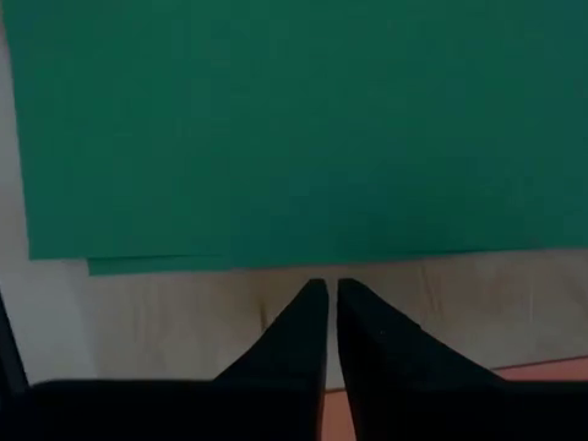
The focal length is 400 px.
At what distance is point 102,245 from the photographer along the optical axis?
12.8 cm

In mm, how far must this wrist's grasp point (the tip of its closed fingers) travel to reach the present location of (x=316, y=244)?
16

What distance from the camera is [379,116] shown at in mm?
117

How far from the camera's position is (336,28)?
0.116 meters

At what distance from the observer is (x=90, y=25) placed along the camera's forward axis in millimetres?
123

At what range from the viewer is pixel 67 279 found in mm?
132

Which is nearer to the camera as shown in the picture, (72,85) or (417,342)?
(417,342)

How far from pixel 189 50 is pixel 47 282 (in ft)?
0.295

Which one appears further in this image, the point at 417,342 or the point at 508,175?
the point at 508,175

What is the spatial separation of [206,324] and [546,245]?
0.104 metres

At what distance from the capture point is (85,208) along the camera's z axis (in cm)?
12.8

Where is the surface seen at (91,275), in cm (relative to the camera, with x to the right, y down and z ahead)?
(-6.7, 1.8, 13.0)

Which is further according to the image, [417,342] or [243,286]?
[243,286]

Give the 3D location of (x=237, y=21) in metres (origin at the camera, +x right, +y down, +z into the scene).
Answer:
(-0.017, -0.060, 0.119)

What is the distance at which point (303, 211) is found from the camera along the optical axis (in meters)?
0.120

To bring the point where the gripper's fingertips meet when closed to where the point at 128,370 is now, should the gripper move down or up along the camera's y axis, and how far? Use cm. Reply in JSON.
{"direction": "down", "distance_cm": 3.0}

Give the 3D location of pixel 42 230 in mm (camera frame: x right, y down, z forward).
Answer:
(-84, 3, 131)

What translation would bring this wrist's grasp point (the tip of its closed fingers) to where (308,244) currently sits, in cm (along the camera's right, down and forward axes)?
(-0.5, -1.2, 1.1)

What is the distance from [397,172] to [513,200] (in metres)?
0.034

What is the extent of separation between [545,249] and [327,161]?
0.067m

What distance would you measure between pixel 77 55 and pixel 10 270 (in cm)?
7.6

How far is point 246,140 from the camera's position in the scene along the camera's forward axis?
12.1cm

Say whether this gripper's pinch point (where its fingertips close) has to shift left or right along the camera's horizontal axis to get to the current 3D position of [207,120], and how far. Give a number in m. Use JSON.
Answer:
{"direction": "left", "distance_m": 0.036}

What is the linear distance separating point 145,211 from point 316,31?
0.076 metres

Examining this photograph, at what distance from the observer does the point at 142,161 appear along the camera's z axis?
12.5cm
